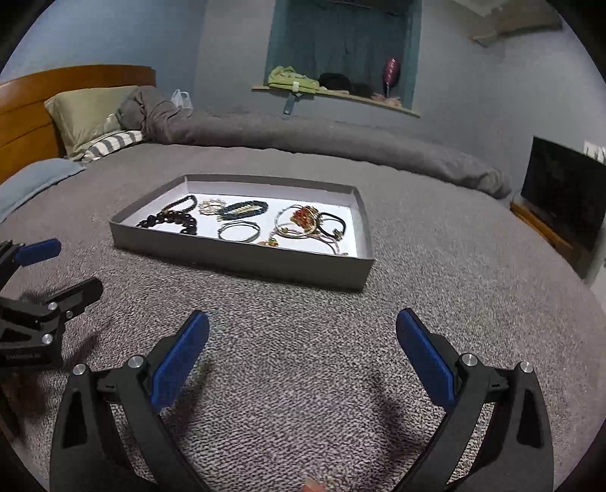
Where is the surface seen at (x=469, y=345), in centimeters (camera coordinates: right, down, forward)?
(13.9, 8.0, 14.0)

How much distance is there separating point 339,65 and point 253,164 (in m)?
2.473

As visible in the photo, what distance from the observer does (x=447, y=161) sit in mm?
667

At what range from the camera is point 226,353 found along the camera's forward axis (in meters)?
0.136

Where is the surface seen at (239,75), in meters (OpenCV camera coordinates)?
(-0.581, -1.670, 1.748)

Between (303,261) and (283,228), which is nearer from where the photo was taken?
(303,261)

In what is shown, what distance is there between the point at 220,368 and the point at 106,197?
43.9 cm

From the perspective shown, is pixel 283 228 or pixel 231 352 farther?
pixel 283 228

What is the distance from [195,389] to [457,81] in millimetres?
2720

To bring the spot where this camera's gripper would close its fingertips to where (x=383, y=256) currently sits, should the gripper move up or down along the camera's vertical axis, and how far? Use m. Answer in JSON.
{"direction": "up", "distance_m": 0.027}

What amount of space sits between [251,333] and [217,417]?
6.5 cm

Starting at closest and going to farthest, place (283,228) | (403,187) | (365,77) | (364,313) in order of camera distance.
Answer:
(364,313) < (283,228) < (403,187) < (365,77)

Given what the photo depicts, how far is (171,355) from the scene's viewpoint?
71 mm

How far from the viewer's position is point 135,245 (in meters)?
0.211

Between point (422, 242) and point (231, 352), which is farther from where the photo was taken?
point (422, 242)

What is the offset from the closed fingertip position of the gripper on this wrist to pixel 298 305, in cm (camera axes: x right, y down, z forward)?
(-0.2, 0.9, 5.1)

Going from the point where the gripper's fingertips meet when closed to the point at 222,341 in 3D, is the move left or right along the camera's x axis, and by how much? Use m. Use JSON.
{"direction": "left", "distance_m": 0.054}

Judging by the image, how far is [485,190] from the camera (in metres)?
0.658

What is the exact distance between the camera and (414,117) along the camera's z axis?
1.780 meters

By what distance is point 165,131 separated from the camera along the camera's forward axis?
0.775 metres

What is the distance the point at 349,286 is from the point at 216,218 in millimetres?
198

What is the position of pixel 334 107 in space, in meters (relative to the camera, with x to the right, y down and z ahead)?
(0.319, -1.306, 1.866)

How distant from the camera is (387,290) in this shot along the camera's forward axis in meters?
0.206

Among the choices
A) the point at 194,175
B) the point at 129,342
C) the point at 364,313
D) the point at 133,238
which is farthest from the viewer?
the point at 194,175

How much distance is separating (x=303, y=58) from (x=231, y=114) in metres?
2.065

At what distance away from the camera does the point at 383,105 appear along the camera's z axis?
70.13 inches

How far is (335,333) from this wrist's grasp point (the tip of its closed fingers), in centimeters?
4.6
